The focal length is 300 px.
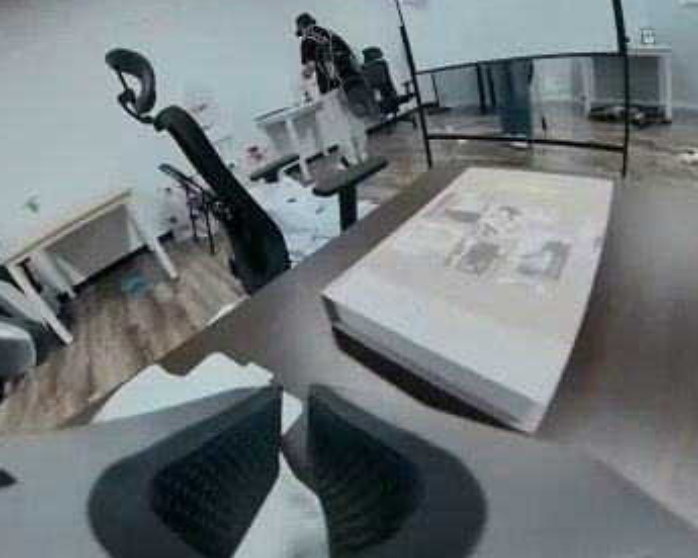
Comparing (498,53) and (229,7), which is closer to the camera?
(498,53)

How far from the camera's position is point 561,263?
0.208 meters

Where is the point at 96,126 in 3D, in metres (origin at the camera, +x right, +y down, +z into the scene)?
(-2.174, -1.300, 1.871)

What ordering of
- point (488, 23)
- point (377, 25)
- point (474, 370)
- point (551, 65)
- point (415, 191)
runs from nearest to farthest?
1. point (474, 370)
2. point (415, 191)
3. point (488, 23)
4. point (551, 65)
5. point (377, 25)

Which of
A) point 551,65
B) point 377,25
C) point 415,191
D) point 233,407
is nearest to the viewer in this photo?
point 233,407

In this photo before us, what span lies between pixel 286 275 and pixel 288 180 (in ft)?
3.229

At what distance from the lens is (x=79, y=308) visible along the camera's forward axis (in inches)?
76.88

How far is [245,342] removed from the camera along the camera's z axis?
275mm

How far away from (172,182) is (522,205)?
300.3 centimetres

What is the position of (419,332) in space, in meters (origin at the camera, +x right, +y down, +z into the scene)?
(0.045, 0.034, 0.195)

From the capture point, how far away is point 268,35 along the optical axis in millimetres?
2677

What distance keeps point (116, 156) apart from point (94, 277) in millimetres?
1170

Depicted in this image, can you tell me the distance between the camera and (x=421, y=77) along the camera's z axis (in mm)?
4259

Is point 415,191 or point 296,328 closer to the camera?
point 296,328

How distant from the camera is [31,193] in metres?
1.638

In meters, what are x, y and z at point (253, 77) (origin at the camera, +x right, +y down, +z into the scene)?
(-0.971, -2.178, 2.743)

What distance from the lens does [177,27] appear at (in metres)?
2.040

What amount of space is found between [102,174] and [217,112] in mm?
1272

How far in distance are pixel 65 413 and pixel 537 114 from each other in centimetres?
509.0

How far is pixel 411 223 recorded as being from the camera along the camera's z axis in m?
0.303

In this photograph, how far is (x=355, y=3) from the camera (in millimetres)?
3257

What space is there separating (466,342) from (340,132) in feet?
10.434

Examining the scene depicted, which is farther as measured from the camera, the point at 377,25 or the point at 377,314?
the point at 377,25
